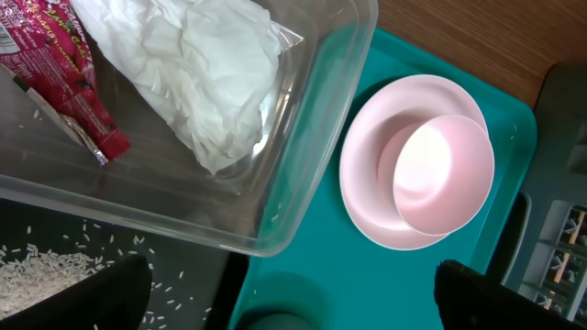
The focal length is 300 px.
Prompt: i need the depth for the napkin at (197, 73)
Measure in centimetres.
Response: 21.9cm

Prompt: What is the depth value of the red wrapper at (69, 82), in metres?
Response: 0.201m

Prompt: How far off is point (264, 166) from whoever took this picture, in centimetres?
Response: 28.5cm

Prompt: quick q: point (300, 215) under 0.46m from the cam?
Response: Yes

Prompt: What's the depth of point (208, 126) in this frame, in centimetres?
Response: 22.9cm

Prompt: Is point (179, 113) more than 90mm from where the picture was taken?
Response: Yes

